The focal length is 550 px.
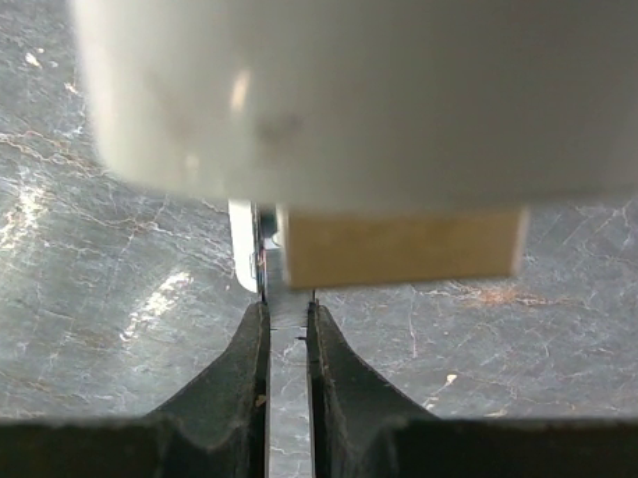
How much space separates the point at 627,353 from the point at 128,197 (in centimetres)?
22.1

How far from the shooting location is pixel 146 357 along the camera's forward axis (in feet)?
0.70

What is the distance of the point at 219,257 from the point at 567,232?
118mm

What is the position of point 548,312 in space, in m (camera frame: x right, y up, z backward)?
(0.090, -0.029, -0.218)

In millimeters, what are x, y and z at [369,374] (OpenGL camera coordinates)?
(9, -24, -95)

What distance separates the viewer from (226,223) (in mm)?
169

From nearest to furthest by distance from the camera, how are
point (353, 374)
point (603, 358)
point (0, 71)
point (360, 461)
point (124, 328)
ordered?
1. point (360, 461)
2. point (353, 374)
3. point (0, 71)
4. point (124, 328)
5. point (603, 358)

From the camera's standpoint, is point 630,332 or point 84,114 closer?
point 84,114

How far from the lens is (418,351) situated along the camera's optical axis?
0.23 m

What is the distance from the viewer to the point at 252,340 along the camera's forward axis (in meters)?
0.11

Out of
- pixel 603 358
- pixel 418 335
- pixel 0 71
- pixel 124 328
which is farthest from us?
pixel 603 358

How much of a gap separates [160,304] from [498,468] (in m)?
0.17

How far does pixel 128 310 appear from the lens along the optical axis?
193 millimetres

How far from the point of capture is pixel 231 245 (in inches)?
6.94

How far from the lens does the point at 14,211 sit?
157 mm

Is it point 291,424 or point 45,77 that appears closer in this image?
point 45,77

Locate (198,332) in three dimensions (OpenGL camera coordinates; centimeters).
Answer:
(-4.6, -3.6, -20.5)

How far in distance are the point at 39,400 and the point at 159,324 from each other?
0.08 m

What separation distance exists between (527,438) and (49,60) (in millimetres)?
134

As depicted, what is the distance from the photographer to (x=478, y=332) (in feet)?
0.73

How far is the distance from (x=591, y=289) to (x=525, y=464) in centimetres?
20.0

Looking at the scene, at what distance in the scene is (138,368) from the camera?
8.60 inches

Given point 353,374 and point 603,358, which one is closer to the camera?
point 353,374
